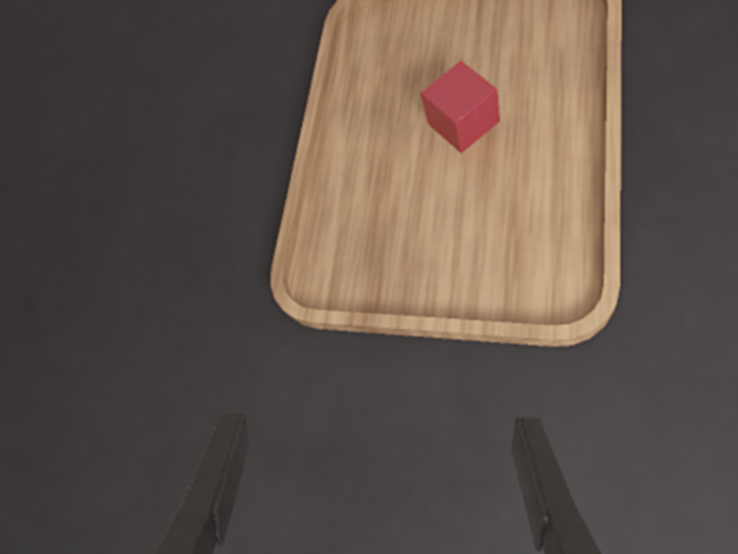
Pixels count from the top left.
Prompt: I need the depth offset of the spot at (467, 146) relative to the spot at (709, 372), please.
Response: roughly 3.1 in

Prompt: For my depth test, please say which of the tray at pixel (441, 208) and the spot at (470, 475) is the farther object.
Response: the tray at pixel (441, 208)

Prompt: What's the z-distance of the cube at pixel (461, 106) from the camera?
Response: roughly 14.8 in

Prompt: Which is nearer to the camera, would you say: the spot at (303, 316) or the spot at (281, 170)?
Response: the spot at (303, 316)

Prompt: Length of the straight line joining the spot at (547, 54) and the tray at pixel (441, 208)?
Response: roughly 5.2 in

Prompt: Please report the distance between the lens and the spot at (101, 282).
Response: roughly 17.2 in

Prompt: Roughly how far is the spot at (101, 282) from the cube at pixel (461, 106) in the actual scene?
Response: roughly 10.8 in

